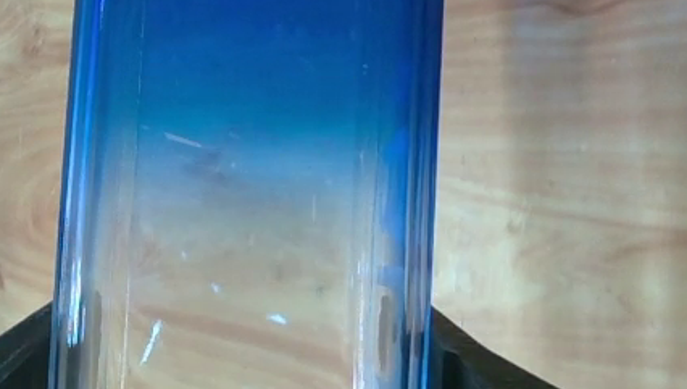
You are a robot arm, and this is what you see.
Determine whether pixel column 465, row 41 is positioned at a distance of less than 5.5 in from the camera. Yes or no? no
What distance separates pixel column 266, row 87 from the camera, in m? 0.106 m
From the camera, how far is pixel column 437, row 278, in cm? 23.4 cm
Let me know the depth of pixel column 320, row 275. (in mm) 104 mm
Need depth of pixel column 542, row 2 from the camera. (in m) 0.208 m
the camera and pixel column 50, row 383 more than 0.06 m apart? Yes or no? yes
